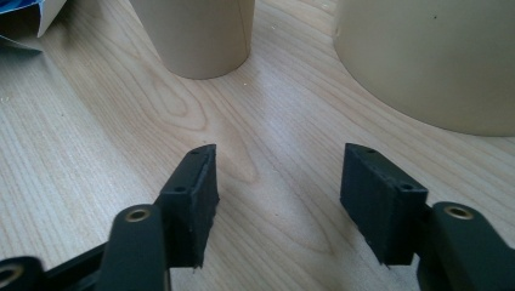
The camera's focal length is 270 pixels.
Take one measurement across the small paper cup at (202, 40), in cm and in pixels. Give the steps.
Physical span ~ 5.0 cm
Edge pixels: (151, 40), (250, 40)
Span in the image = 250 - 151 = 99 px
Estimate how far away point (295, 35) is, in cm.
16.2
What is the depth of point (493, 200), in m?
0.11
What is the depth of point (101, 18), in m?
0.17
